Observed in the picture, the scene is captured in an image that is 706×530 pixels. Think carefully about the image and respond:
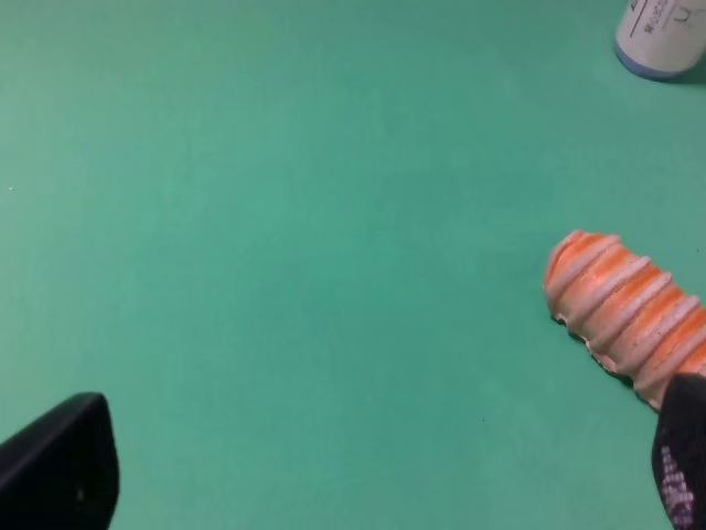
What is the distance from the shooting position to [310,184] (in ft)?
1.44

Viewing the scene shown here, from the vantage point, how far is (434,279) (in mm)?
405

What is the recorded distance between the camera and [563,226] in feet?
1.41

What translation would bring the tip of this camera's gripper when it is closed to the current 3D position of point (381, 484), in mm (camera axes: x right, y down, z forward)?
(8, 79, 217)

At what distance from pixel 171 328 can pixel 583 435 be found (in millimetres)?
233

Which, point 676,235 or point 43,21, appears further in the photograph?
point 43,21

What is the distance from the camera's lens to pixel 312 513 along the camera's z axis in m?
0.33

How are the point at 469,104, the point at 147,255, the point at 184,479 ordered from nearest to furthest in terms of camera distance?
the point at 184,479, the point at 147,255, the point at 469,104

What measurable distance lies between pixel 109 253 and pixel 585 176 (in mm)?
310

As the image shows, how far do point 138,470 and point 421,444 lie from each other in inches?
5.68

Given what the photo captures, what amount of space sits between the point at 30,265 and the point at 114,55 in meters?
0.18

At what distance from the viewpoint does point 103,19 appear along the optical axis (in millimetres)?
509

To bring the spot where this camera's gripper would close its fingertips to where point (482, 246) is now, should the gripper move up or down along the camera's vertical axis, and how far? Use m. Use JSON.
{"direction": "up", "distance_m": 0.044}

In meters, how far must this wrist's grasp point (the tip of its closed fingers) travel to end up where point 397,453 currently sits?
0.23

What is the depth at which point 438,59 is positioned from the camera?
20.00 inches

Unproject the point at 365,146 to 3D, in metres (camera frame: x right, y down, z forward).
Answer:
(0.004, -0.084, 0.458)

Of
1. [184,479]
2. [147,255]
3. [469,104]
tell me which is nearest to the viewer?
[184,479]

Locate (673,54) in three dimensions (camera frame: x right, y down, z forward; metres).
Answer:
(0.226, -0.154, 0.485)

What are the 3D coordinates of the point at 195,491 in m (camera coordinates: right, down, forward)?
(-0.081, 0.110, 0.333)

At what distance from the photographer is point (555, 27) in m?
0.53

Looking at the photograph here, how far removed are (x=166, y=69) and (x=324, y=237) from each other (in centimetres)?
18.5

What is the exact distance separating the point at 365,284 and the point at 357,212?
0.05 meters

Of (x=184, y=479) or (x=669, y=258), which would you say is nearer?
(x=184, y=479)

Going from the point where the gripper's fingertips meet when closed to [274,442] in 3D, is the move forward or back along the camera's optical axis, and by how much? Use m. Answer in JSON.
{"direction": "forward", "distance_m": 0.225}

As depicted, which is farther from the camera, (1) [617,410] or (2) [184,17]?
(2) [184,17]

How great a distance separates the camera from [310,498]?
13.19 inches

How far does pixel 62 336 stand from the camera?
372 mm
